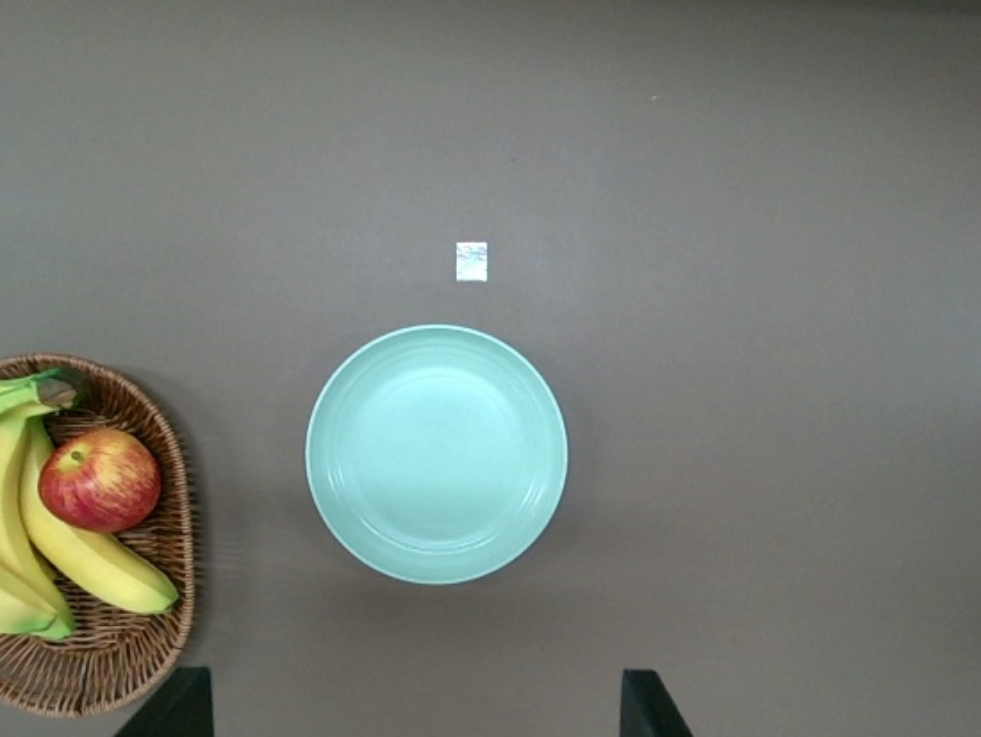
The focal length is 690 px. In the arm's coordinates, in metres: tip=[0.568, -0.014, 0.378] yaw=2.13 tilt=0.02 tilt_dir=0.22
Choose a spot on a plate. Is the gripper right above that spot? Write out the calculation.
Plate: at (437, 454)
Going straight down, the gripper lands at: (453, 447)
Offset right in the picture: about -0.013 m
Offset up in the picture: about -0.005 m
Picture right, in the arm's axes = (cos(yaw), sin(yaw)) = (cos(2.13), sin(2.13)) = (-0.531, 0.848)
Picture up, in the arm's axes = (-sin(yaw), cos(yaw)) = (-0.848, -0.531)
Move = offset right * picture right + offset up * picture up = -0.013 * (-0.531, 0.848) + (-0.005) * (-0.848, -0.531) = (0.011, -0.008) m
Goal = tip + move = (0.568, -0.014) + (0.011, -0.008) = (0.579, -0.022) m
Distance to move = sqrt(0.011^2 + (-0.008)^2) = 0.014 m
Lined up (within 0.02 m)? 0.014 < 0.02, so yes
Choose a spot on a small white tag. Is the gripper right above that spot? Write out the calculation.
Small white tag: at (471, 261)
Going straight down, the gripper lands at: (453, 447)
Offset right in the picture: about 0.017 m
Offset up in the picture: about 0.144 m
Picture right, in the arm's axes = (cos(yaw), sin(yaw)) = (cos(2.13), sin(2.13)) = (-0.531, 0.848)
Picture up, in the arm's axes = (-sin(yaw), cos(yaw)) = (-0.848, -0.531)
Move = offset right * picture right + offset up * picture up = 0.017 * (-0.531, 0.848) + 0.144 * (-0.848, -0.531) = (-0.131, -0.062) m
Goal = tip + move = (0.568, -0.014) + (-0.131, -0.062) = (0.437, -0.076) m
Distance to move = sqrt((-0.131)^2 + (-0.062)^2) = 0.145 m
Lined up (within 0.02 m)? 0.145 >= 0.02, so no
